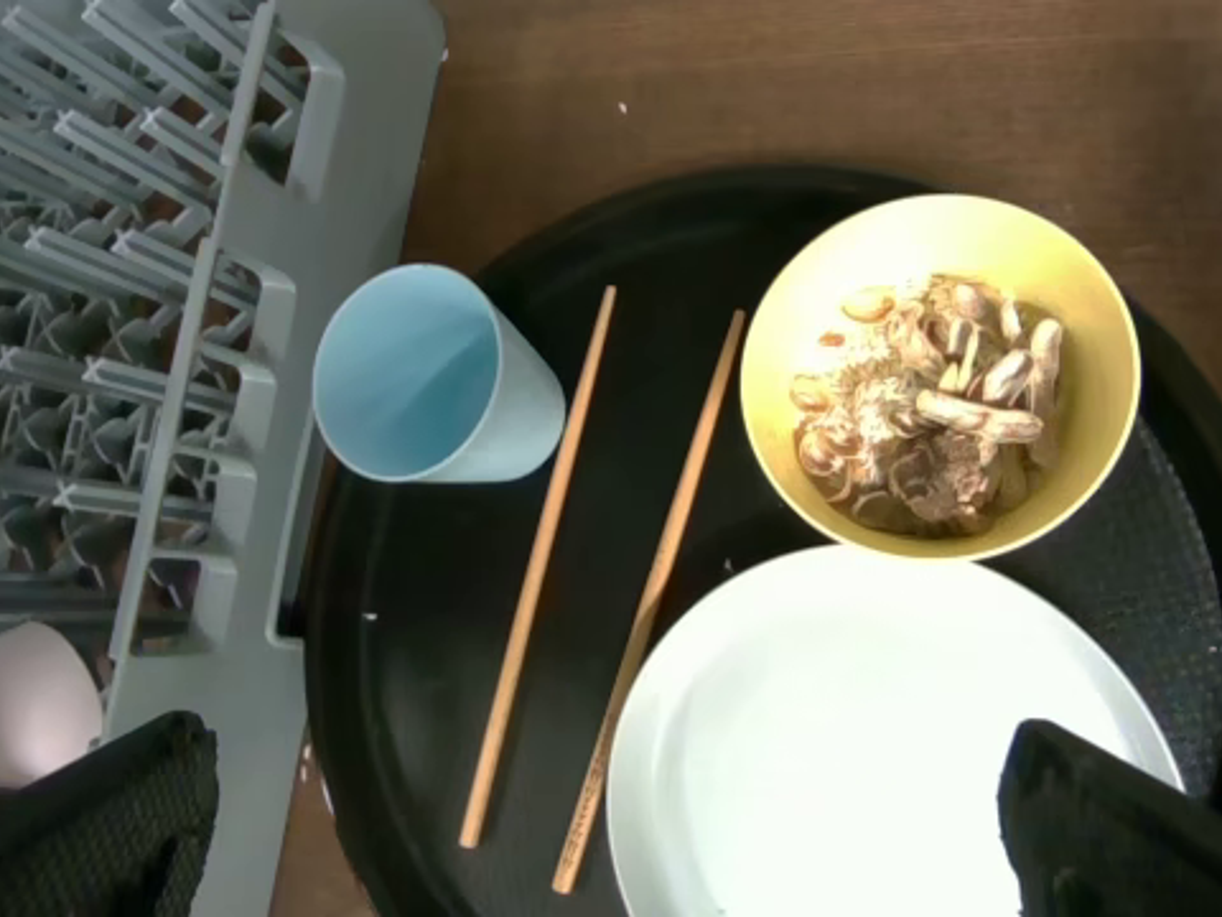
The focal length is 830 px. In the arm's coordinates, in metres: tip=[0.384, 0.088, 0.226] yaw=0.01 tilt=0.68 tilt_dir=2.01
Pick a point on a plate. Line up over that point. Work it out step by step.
Plate: at (846, 678)
Where the gripper would land: (804, 658)
Offset right in the picture: about 0.015 m
Offset up in the picture: about -0.006 m
Picture right, in the arm's axes = (cos(yaw), sin(yaw)) = (cos(0.01), sin(0.01)) = (1.000, 0.010)
Picture up, in the arm's axes = (-sin(yaw), cos(yaw)) = (-0.010, 1.000)
Move = offset right * picture right + offset up * picture up = 0.015 * (1.000, 0.010) + (-0.006) * (-0.010, 1.000) = (0.015, -0.006) m
Target = tip + move = (0.384, 0.088) + (0.015, -0.006) = (0.399, 0.082) m
Length of the move = sqrt(0.015^2 + (-0.006)^2) = 0.016 m
Lined up already (within 0.02 m)? 0.016 < 0.02, so yes
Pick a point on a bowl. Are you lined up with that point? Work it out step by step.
Bowl: at (935, 233)
Where the gripper would land: (804, 658)
Offset right in the picture: about 0.053 m
Offset up in the picture: about 0.144 m
Picture right, in the arm's axes = (cos(yaw), sin(yaw)) = (cos(0.01), sin(0.01)) = (1.000, 0.010)
Picture up, in the arm's axes = (-sin(yaw), cos(yaw)) = (-0.010, 1.000)
Move = offset right * picture right + offset up * picture up = 0.053 * (1.000, 0.010) + 0.144 * (-0.010, 1.000) = (0.052, 0.145) m
Target = tip + move = (0.384, 0.088) + (0.052, 0.145) = (0.436, 0.233) m
Length of the move = sqrt(0.052^2 + 0.145^2) = 0.154 m
Lined up (within 0.02 m)? 0.154 >= 0.02, so no
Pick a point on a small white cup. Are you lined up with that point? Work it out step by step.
Small white cup: at (439, 403)
Where the gripper would land: (804, 658)
Offset right in the picture: about -0.145 m
Offset up in the picture: about 0.103 m
Picture right, in the arm's axes = (cos(yaw), sin(yaw)) = (cos(0.01), sin(0.01)) = (1.000, 0.010)
Picture up, in the arm's axes = (-sin(yaw), cos(yaw)) = (-0.010, 1.000)
Move = offset right * picture right + offset up * picture up = -0.145 * (1.000, 0.010) + 0.103 * (-0.010, 1.000) = (-0.146, 0.102) m
Target = tip + move = (0.384, 0.088) + (-0.146, 0.102) = (0.238, 0.190) m
Length of the move = sqrt((-0.146)^2 + 0.102^2) = 0.178 m
Lined up (within 0.02 m)? 0.178 >= 0.02, so no
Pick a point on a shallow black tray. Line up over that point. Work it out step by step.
Shallow black tray: at (1167, 564)
Where the gripper would land: (804, 658)
Offset right in the picture: about 0.119 m
Offset up in the picture: about 0.033 m
Picture right, in the arm's axes = (cos(yaw), sin(yaw)) = (cos(0.01), sin(0.01)) = (1.000, 0.010)
Picture up, in the arm's axes = (-sin(yaw), cos(yaw)) = (-0.010, 1.000)
Move = offset right * picture right + offset up * picture up = 0.119 * (1.000, 0.010) + 0.033 * (-0.010, 1.000) = (0.119, 0.034) m
Target = tip + move = (0.384, 0.088) + (0.119, 0.034) = (0.503, 0.122) m
Length of the move = sqrt(0.119^2 + 0.034^2) = 0.124 m
Lined up already (within 0.02 m)? 0.124 >= 0.02, so no
